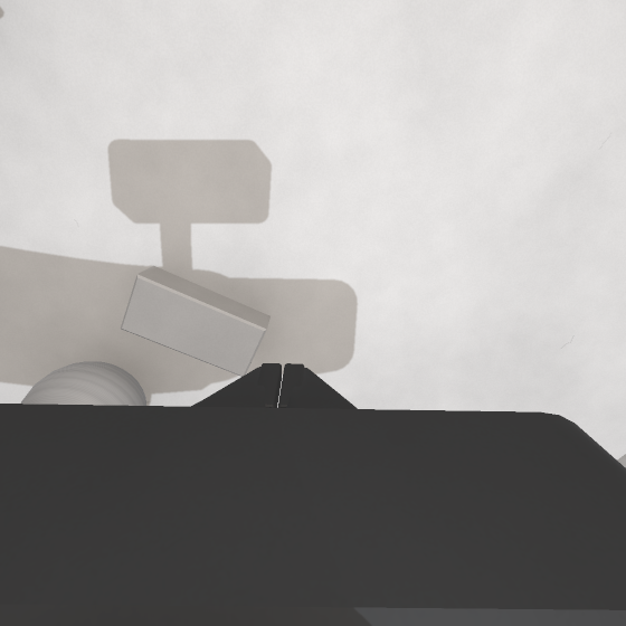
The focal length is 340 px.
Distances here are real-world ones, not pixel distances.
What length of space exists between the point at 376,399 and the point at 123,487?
17.8 cm

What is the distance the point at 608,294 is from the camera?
190 millimetres

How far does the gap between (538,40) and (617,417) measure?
22.2cm

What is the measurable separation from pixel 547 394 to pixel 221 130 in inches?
9.38

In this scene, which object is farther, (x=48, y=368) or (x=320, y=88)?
(x=48, y=368)

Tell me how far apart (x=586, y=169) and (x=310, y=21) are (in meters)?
0.147

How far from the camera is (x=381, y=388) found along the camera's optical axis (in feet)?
0.684

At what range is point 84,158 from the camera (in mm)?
161

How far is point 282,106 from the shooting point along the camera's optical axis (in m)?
0.156

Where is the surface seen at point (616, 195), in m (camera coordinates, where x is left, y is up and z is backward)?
(-0.153, 0.059, -0.172)

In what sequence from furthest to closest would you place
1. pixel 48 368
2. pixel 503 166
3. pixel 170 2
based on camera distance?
pixel 48 368 > pixel 503 166 > pixel 170 2

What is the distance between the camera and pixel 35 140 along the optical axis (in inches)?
6.23

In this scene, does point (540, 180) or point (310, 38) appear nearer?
point (310, 38)

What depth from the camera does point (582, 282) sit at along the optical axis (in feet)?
0.615

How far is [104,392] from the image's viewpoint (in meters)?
0.163

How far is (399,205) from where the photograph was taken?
0.563ft

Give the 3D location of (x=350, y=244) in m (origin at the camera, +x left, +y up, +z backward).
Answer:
(-0.020, 0.036, -0.178)
